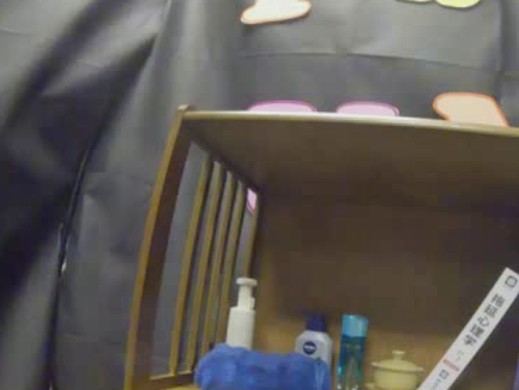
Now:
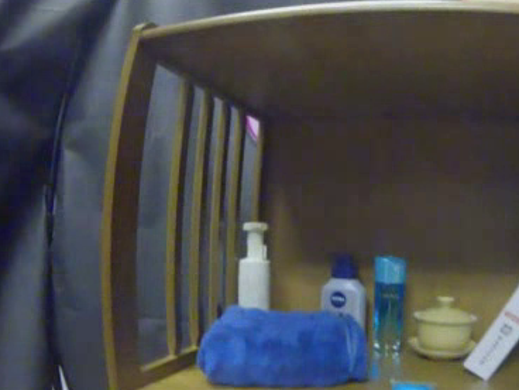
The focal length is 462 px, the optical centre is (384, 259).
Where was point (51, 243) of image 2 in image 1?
[61, 276]
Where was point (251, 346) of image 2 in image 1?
[240, 368]
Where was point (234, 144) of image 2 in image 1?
[237, 212]
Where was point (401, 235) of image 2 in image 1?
[365, 298]
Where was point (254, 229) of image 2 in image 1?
[245, 283]
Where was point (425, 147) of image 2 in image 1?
[391, 227]
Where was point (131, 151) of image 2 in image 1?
[167, 209]
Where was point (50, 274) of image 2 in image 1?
[57, 302]
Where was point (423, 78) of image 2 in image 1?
[393, 173]
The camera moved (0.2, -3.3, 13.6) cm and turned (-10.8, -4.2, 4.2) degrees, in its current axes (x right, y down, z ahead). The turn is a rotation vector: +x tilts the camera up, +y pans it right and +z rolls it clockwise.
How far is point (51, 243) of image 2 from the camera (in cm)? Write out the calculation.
In image 1: (61, 276)
Lens distortion: too large to triangulate
Depth: about 63.8 cm
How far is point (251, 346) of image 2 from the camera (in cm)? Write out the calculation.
In image 1: (240, 368)
Lens distortion: too large to triangulate
Depth: about 42.1 cm
